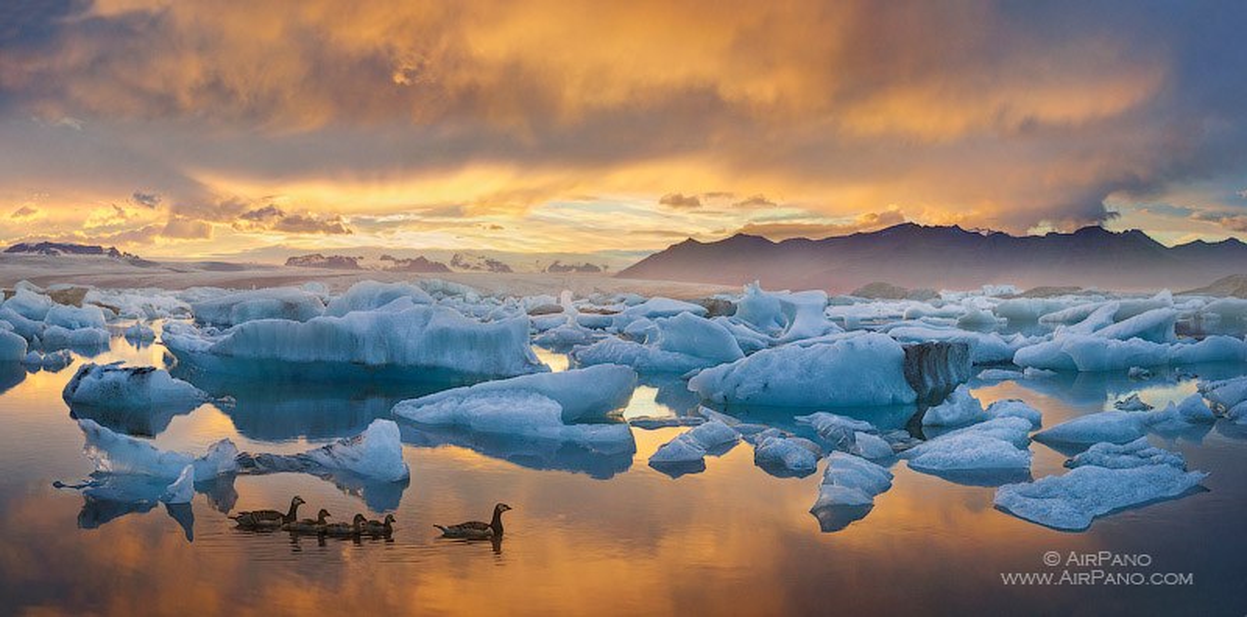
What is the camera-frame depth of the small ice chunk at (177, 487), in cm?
777.0
